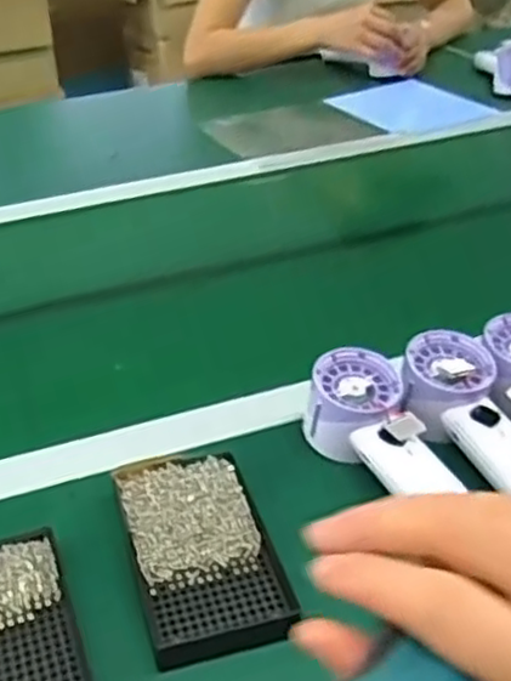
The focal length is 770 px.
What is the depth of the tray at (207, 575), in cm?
49.8
